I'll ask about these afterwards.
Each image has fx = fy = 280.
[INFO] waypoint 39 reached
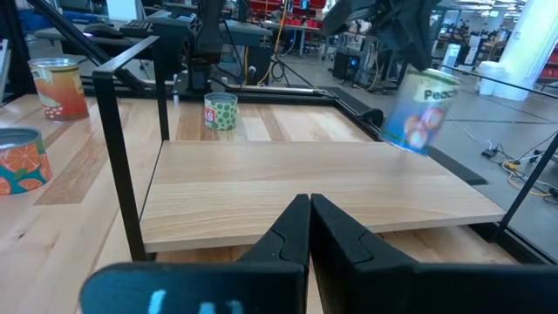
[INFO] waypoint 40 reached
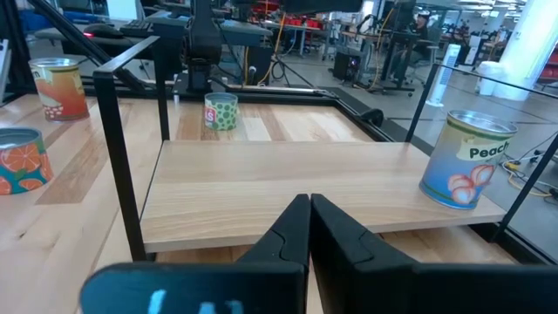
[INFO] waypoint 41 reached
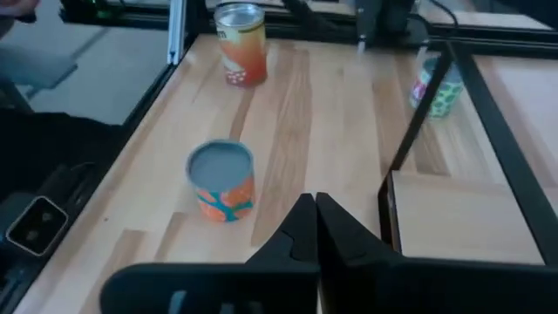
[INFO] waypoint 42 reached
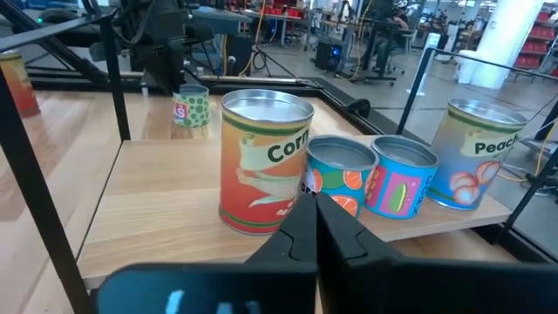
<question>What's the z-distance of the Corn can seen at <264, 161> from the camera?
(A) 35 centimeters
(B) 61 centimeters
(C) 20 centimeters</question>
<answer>C</answer>
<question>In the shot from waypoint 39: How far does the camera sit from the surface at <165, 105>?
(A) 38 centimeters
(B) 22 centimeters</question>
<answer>A</answer>
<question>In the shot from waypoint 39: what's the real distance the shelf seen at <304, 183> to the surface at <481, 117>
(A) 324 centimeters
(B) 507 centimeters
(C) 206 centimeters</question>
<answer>B</answer>
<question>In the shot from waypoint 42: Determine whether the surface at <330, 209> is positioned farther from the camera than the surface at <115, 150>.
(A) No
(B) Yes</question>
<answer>A</answer>
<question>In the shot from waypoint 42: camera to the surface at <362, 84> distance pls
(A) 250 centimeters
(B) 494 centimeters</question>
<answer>B</answer>
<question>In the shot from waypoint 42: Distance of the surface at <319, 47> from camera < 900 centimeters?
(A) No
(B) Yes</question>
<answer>B</answer>
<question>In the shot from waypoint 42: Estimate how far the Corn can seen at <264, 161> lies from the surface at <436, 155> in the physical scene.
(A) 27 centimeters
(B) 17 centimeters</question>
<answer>B</answer>
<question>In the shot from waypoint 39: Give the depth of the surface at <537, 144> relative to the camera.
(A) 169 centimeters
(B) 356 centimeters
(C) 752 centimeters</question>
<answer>B</answer>
